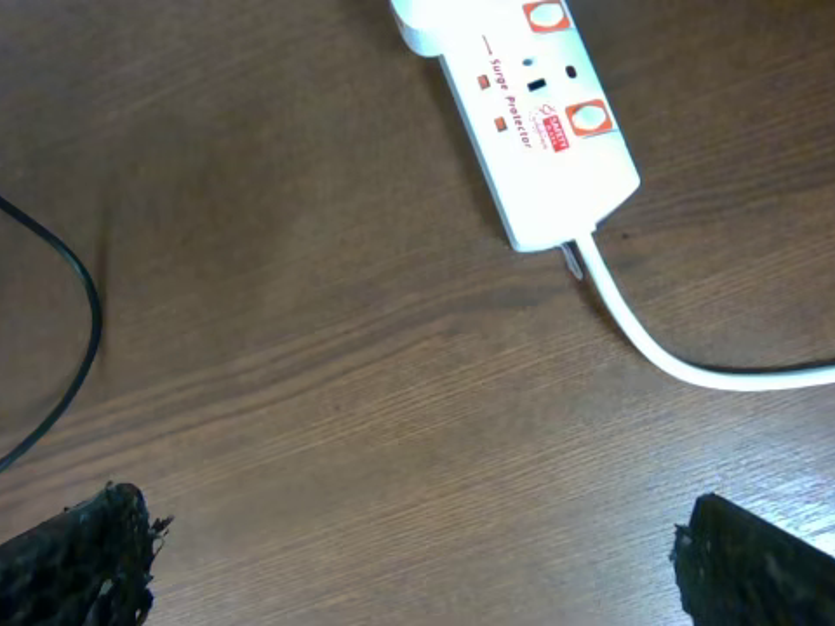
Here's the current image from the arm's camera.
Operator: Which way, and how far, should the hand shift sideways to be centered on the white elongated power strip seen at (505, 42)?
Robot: Looks like 3.8 centimeters to the right.
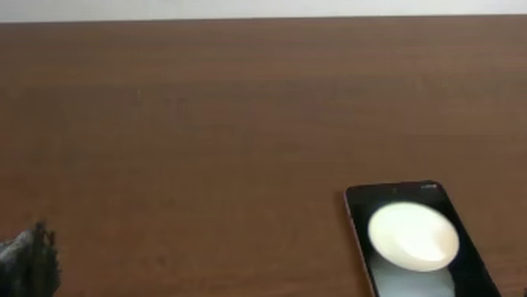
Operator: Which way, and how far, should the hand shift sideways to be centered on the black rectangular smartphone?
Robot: Looks like 8.5 centimeters to the right.
